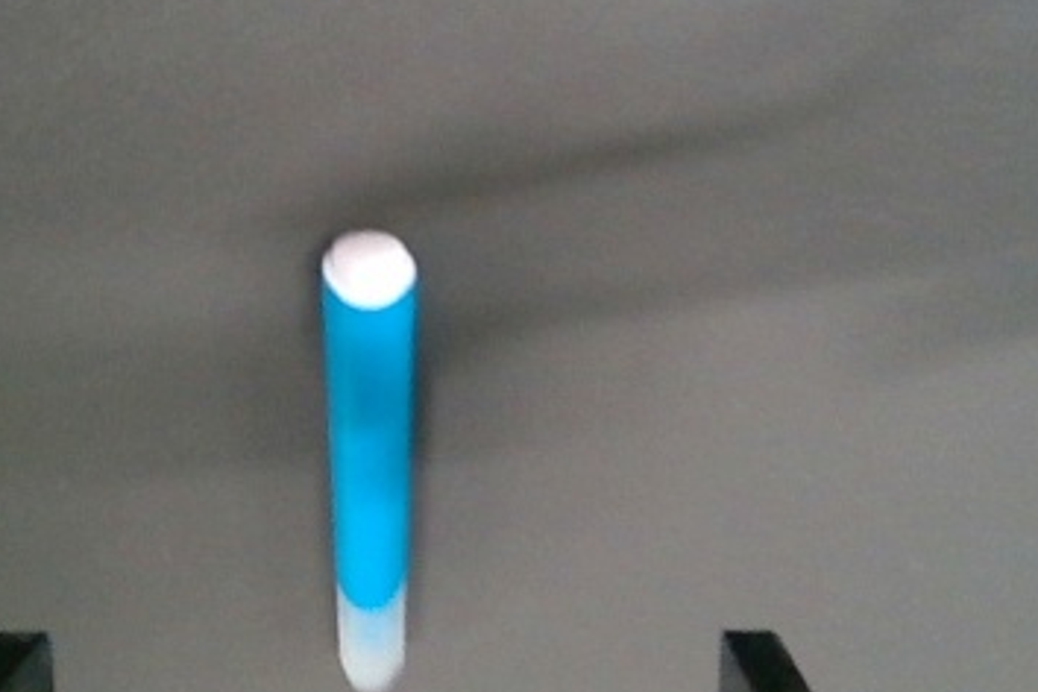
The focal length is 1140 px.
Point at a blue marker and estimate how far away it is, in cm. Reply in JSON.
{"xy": [367, 274], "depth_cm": 18.4}
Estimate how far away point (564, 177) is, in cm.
18.0
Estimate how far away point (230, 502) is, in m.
0.236
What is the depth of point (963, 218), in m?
0.186
